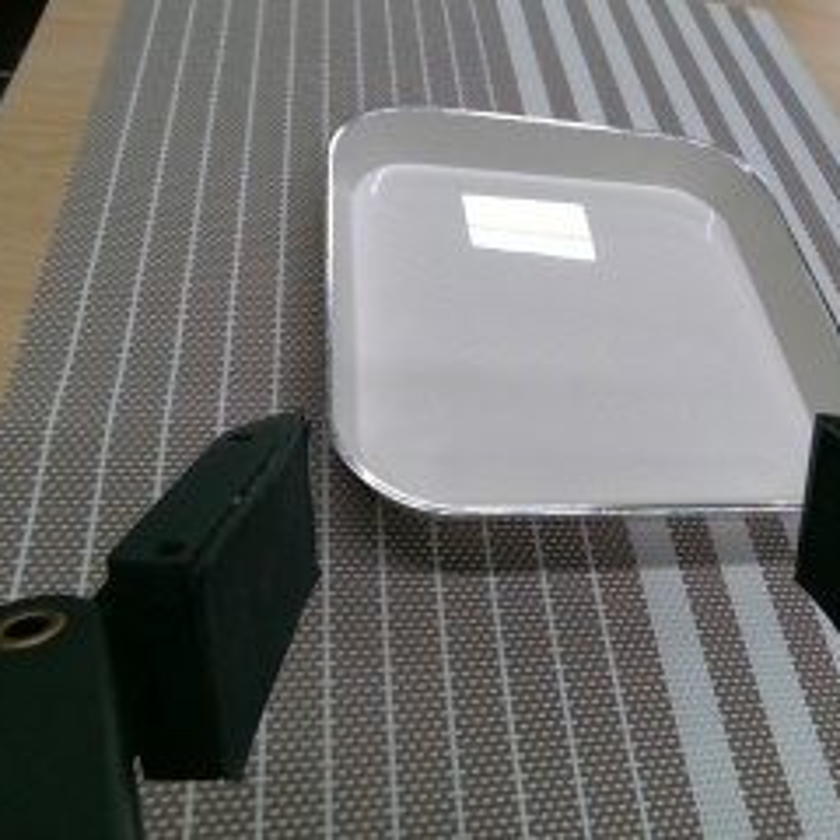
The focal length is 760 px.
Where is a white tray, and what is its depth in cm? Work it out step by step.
Location: (589, 358)
Opposite edges: (330, 311), (824, 311)
Span in the image = 824 - 330 = 494 px
Actual span ≈ 15.2 cm
Distance from the camera = focal length * actual span / span in the image = 760 * 15.2 / 494 = 23.4 cm
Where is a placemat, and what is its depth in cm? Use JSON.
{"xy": [572, 677], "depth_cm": 17.1}
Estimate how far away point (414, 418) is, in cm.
20.1
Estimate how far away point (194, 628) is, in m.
0.067
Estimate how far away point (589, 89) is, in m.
0.314
